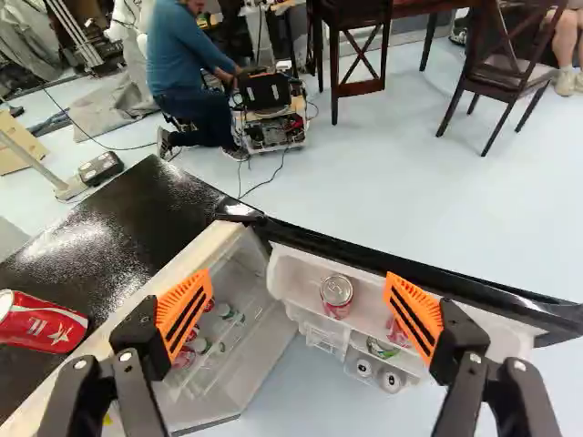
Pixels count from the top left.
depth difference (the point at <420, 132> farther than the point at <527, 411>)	1.66 meters.
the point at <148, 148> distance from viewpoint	2.20 meters.
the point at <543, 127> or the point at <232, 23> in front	The point at <543, 127>.
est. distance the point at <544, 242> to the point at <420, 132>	1.11 meters.
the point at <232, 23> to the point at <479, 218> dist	2.53 meters.
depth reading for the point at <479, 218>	1.22 meters.
